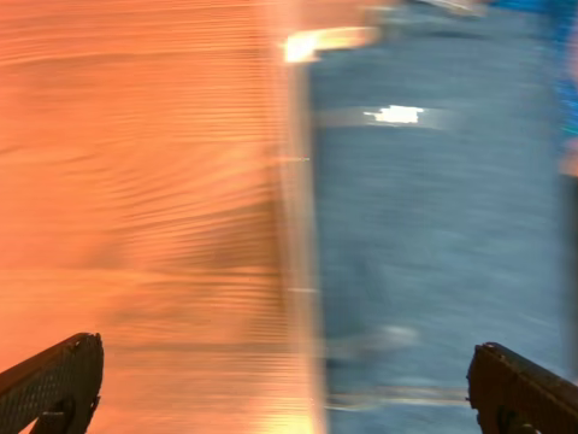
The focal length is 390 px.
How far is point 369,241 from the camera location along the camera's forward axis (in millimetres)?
254

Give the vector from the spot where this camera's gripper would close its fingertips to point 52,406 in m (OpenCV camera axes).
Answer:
(-0.046, 0.004, -0.018)

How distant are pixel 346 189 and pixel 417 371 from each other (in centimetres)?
13.0

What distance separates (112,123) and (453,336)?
34.9cm

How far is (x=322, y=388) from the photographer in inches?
10.38

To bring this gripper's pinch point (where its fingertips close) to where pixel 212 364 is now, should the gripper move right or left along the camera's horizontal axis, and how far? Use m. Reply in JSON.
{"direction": "left", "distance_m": 0.073}

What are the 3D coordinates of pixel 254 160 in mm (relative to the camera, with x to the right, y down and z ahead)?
(-33, -54, 375)

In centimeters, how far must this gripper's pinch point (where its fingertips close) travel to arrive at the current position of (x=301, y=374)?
30.3

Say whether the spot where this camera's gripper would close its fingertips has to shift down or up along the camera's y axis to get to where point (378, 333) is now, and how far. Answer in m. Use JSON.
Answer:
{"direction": "down", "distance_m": 0.043}

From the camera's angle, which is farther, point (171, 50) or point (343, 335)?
point (171, 50)

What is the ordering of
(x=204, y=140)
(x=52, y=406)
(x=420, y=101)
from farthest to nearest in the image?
(x=204, y=140)
(x=420, y=101)
(x=52, y=406)

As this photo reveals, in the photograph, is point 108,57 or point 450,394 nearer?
point 450,394

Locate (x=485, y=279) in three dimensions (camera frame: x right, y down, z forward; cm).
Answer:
(13.0, 4.1, 25.7)

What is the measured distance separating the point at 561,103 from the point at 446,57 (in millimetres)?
90

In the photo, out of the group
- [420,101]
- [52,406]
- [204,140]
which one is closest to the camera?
[52,406]

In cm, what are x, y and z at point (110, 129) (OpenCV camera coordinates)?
(-17.4, -8.5, 37.9)

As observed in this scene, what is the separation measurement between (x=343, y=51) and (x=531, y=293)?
20.4 cm

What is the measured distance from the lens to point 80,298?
0.379 m

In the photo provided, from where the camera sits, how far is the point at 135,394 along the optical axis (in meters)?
0.378

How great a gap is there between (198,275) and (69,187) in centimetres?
15.2

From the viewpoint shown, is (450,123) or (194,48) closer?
(450,123)

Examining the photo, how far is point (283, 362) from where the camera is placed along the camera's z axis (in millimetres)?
375

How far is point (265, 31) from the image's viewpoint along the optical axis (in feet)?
1.231

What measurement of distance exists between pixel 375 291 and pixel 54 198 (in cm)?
31.7

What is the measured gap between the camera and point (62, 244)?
1.245 ft

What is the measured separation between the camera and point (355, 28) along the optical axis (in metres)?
0.372

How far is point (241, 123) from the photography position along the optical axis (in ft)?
1.232
